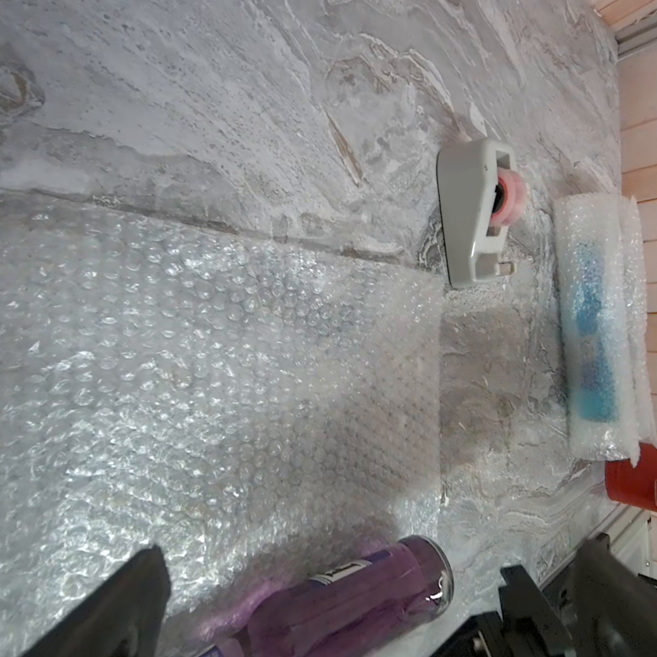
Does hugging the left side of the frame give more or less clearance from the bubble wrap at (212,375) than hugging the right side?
less
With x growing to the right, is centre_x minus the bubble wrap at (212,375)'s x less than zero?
no
